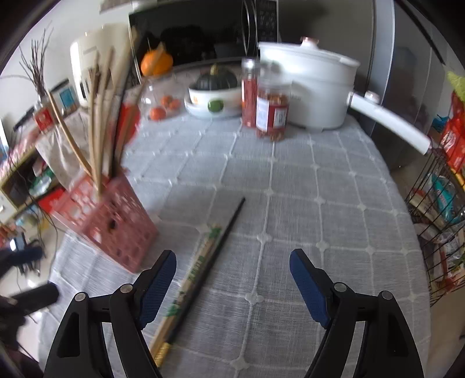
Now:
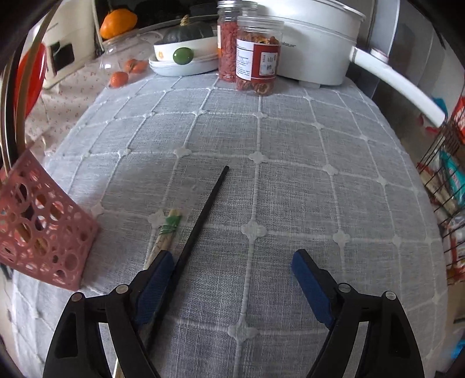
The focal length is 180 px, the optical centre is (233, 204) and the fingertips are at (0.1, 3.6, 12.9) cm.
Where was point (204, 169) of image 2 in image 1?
[234, 198]
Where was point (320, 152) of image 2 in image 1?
[314, 188]
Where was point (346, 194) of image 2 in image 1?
[330, 217]
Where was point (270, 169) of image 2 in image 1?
[277, 200]
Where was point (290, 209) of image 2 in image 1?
[288, 226]
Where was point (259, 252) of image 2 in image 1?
[267, 251]
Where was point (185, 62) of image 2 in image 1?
[216, 111]
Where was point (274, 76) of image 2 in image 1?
[284, 126]
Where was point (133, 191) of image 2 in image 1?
[184, 209]
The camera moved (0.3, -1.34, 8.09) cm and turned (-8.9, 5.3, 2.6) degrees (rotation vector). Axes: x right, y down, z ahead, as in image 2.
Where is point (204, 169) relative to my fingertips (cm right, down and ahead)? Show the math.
Match in image 1: (234, 198)
Lens distortion: small
Without the rotation = (234, 198) rotated by (8.9, -5.3, -2.6) degrees = (216, 170)
Disparity in x = 216 − 204 = 12 px
Pixels from centre = 216 − 233 = -17 px
Depth = (focal length × move right − pixels from centre × move ahead) ÷ disparity = (180 × 0.3 − (-17) × 8.09) ÷ 12 = (54 − (-137.53)) ÷ 12 = 191.53 ÷ 12 = 16.0 cm
Right of the camera = (x − centre x) × depth ÷ focal length = (204 − 233) × 16.0 ÷ 180 = -2.6 cm
Down from the camera = (y − centre y) × depth ÷ focal length = (169 − 204) × 16.0 ÷ 180 = -3.1 cm
From the fingertips = (right, down, depth) − fingertips = (-2.6, -3.1, 16.0) − (0.1, 3.6, 12.9) = (-2.7, -6.7, 3.1) cm
Would the fingertips close on that exact spot? no
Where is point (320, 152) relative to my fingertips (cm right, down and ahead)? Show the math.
Match in image 1: (314, 188)
Lens distortion: too large to triangulate
Estimated depth ≈ 16.4 cm
Right of the camera ≈ 8.9 cm
Down from the camera ≈ -5.4 cm
From the fingertips = (right, down, depth) − fingertips = (8.9, -5.4, 16.4) − (0.1, 3.6, 12.9) = (8.8, -9.0, 3.5) cm
Would the fingertips close on that exact spot? no
